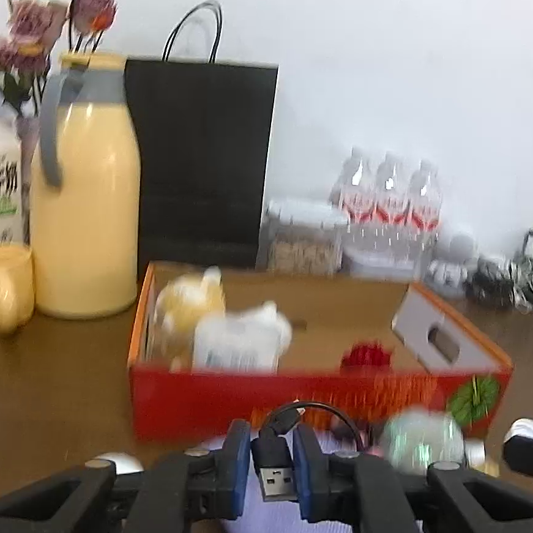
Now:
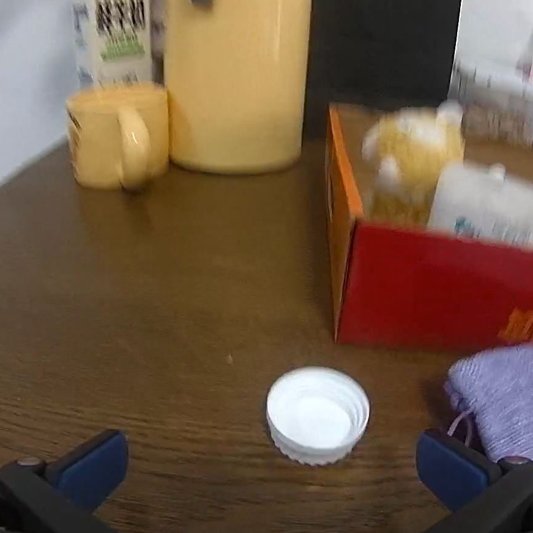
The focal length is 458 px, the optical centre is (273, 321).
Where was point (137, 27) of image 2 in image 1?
[11, 189]
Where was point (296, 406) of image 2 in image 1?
hidden
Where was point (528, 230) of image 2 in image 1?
[255, 357]
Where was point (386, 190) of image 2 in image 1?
[167, 336]
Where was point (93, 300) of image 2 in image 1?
out of view
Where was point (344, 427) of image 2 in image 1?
hidden
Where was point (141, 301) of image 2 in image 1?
[12, 418]
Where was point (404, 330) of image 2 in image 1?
[178, 432]
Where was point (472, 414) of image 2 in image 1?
hidden
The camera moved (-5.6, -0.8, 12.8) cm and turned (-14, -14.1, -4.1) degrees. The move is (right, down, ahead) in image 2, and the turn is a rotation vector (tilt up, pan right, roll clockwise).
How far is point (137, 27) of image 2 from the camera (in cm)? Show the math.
Match in image 1: (11, 189)
Lens distortion: too large to triangulate
Depth ≈ 41.5 cm
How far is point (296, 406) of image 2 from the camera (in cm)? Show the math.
Match in image 1: hidden, so can't triangulate
Depth ≈ 18.1 cm
